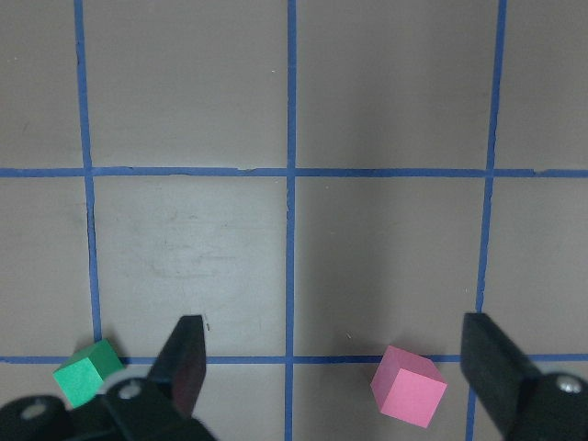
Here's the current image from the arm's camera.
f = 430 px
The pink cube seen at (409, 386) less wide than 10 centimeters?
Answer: yes
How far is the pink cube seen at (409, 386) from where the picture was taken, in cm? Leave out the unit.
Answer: 48.7
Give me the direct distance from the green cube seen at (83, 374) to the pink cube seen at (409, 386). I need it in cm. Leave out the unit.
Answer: 37.1
